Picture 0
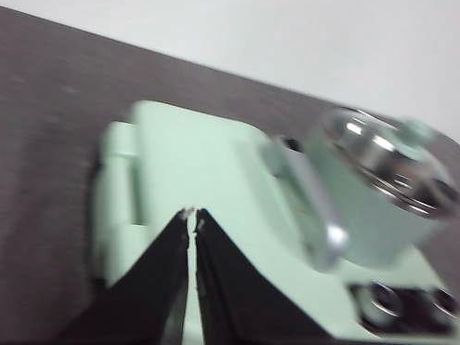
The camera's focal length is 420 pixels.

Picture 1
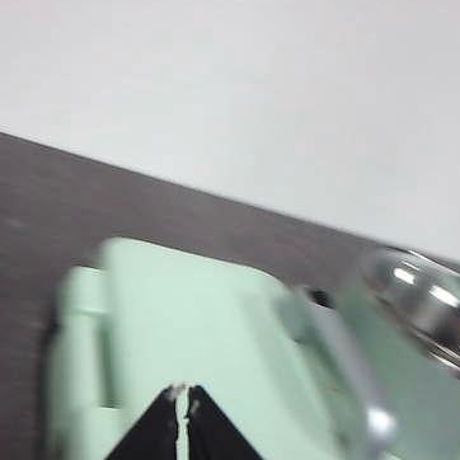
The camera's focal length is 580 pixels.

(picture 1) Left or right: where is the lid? right
